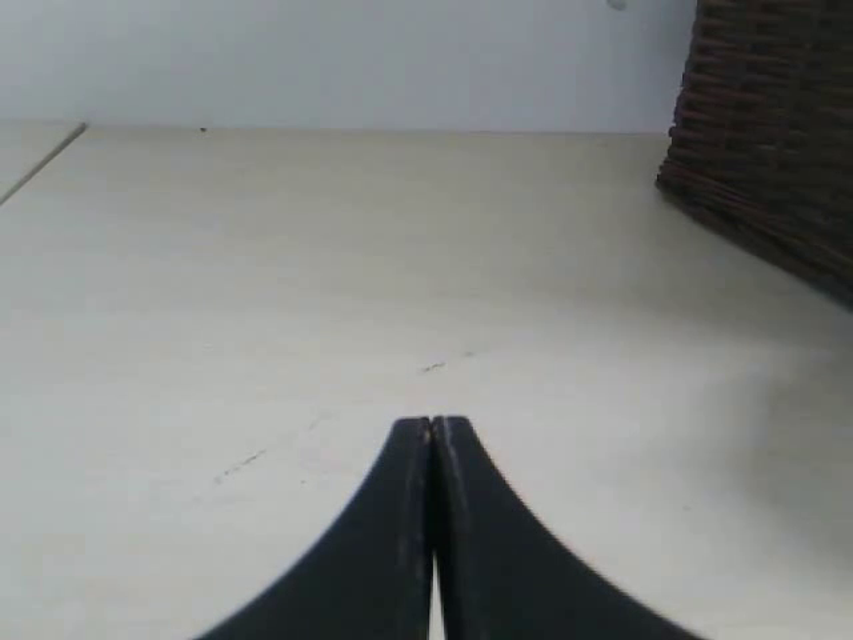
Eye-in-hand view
In the gripper's forward direction, the gap from the tips to the dark wicker basket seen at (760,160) measures 0.365 metres.
Measured sideways from the fingers, the position of the dark wicker basket is 0.234 metres to the right.
